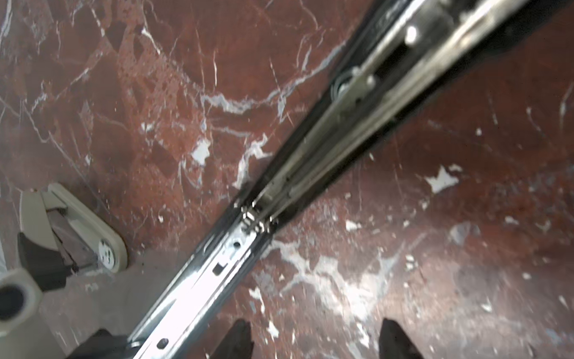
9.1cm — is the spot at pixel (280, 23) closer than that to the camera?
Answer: Nope
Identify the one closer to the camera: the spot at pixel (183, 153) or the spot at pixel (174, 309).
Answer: The spot at pixel (174, 309)
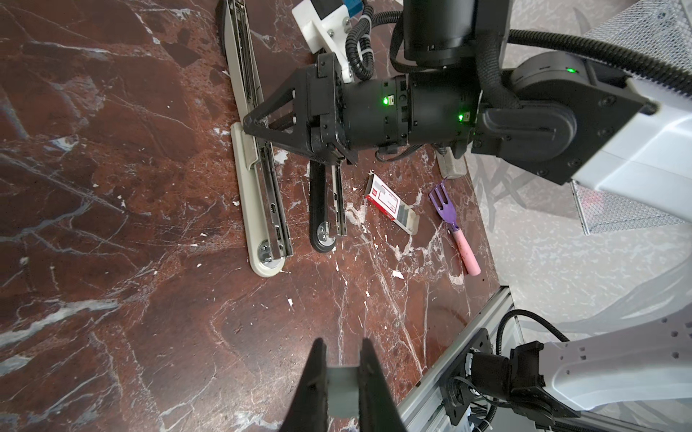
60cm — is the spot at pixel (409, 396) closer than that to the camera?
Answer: Yep
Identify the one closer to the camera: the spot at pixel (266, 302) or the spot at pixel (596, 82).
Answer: The spot at pixel (596, 82)
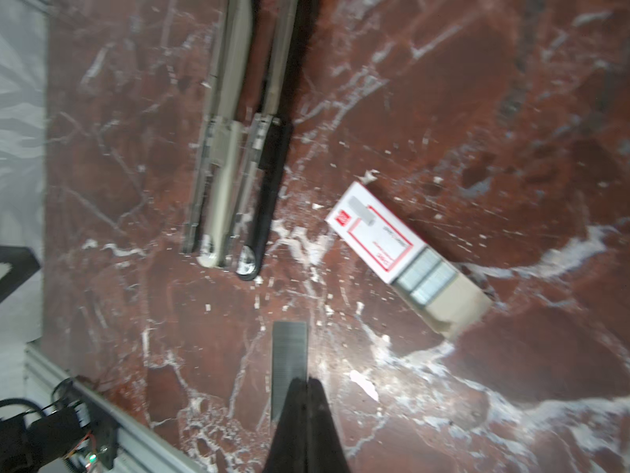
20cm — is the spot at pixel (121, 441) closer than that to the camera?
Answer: Nope
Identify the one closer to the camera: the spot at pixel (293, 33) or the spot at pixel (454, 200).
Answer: The spot at pixel (454, 200)
